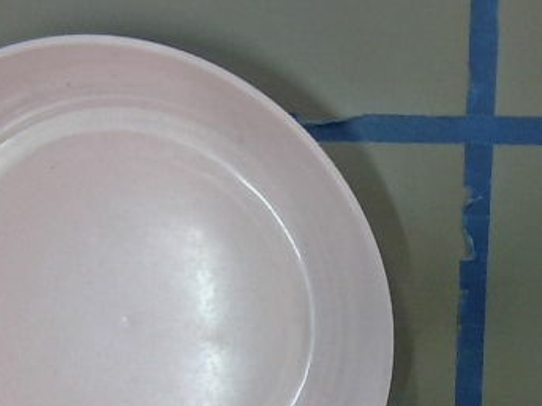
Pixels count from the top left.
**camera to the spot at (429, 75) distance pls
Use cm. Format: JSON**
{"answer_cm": 25.5}

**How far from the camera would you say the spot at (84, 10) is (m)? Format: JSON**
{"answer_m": 0.277}

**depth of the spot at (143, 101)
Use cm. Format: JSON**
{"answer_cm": 26.3}

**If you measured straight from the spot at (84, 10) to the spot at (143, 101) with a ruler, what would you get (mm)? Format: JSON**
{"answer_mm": 42}

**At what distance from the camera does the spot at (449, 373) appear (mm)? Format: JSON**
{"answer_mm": 263}

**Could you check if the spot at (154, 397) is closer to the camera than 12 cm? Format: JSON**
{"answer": false}

